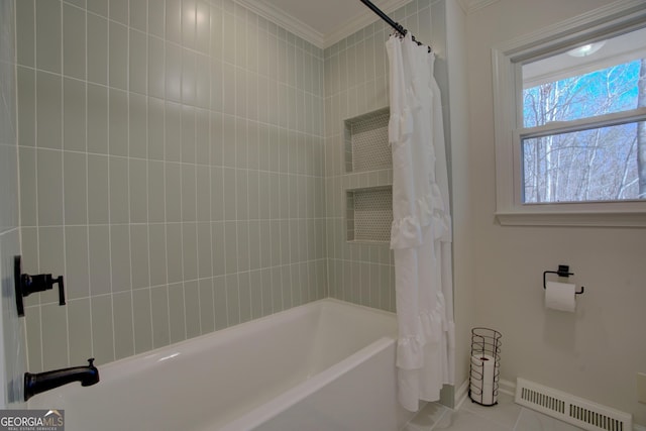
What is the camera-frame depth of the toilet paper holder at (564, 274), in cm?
160.8
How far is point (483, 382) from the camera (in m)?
1.707
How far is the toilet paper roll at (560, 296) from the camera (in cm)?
153.9
